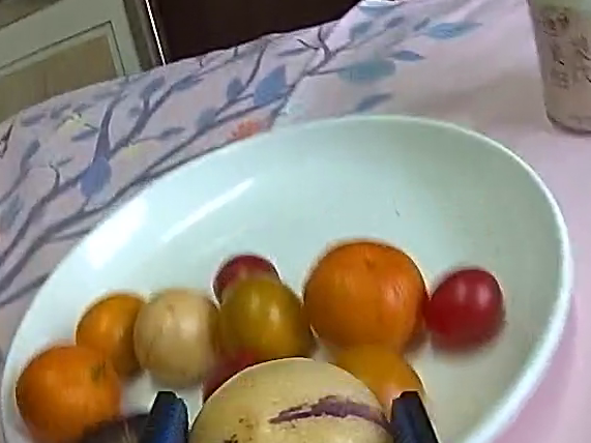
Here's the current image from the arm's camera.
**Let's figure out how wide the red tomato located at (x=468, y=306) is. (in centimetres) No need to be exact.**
3 centimetres

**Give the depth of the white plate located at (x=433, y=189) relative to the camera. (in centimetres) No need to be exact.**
31 centimetres

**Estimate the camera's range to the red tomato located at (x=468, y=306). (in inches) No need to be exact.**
9 inches

